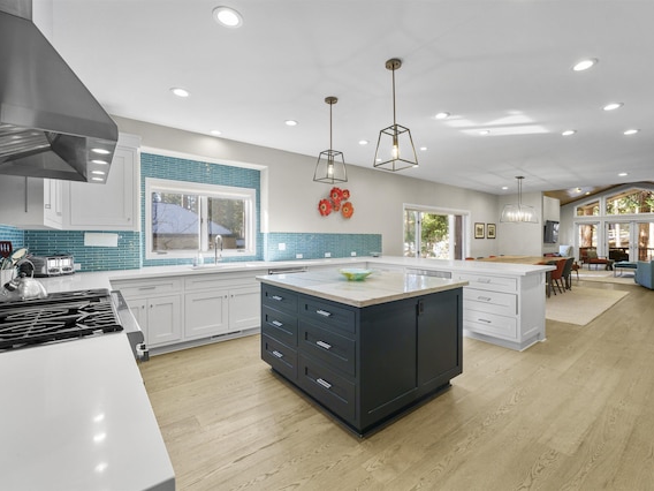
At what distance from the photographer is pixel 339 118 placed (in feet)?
11.8

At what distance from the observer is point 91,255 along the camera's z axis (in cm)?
348

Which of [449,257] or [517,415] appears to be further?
[449,257]

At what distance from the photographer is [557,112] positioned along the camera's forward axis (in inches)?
131

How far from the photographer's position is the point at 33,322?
137 cm

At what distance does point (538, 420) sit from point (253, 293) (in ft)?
10.2

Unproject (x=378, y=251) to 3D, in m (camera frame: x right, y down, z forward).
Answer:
(1.01, 0.12, 6.18)

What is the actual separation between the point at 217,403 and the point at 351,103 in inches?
116

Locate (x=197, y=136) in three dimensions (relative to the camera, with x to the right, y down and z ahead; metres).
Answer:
(-1.63, -1.38, 4.12)

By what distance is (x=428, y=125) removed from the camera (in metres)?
3.78

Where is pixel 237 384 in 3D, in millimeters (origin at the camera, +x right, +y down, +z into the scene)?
(-757, 1186, 2761)

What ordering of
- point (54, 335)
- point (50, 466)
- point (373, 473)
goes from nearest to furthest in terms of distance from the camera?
point (50, 466)
point (54, 335)
point (373, 473)

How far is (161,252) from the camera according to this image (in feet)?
13.6

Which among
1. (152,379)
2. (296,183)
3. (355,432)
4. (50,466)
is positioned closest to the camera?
(50,466)

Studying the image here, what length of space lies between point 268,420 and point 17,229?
2785 millimetres

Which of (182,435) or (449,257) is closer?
(182,435)

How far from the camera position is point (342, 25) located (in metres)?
2.04

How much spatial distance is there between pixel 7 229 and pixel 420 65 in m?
3.49

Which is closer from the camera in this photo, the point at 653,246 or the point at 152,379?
the point at 152,379

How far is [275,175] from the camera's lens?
15.8 feet

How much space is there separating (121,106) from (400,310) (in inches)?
133

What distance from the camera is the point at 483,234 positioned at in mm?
8907

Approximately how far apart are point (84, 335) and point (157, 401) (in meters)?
1.60
